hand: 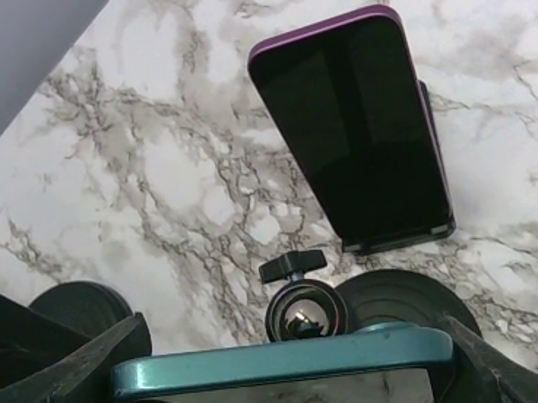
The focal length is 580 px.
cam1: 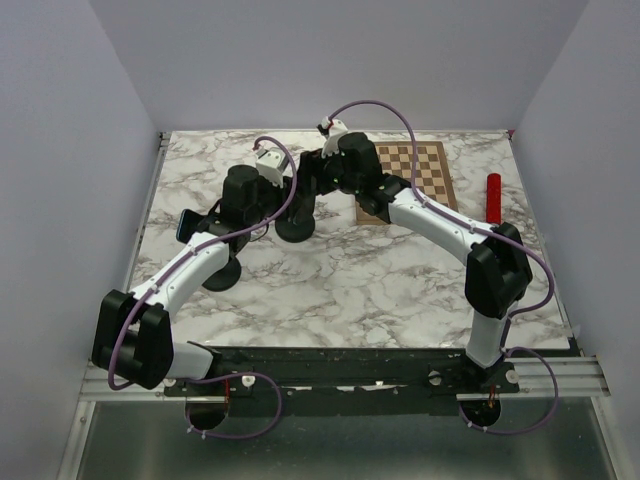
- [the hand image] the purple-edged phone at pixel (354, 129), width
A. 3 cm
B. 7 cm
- B
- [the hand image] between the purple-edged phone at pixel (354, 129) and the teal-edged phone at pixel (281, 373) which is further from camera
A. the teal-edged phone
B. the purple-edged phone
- B
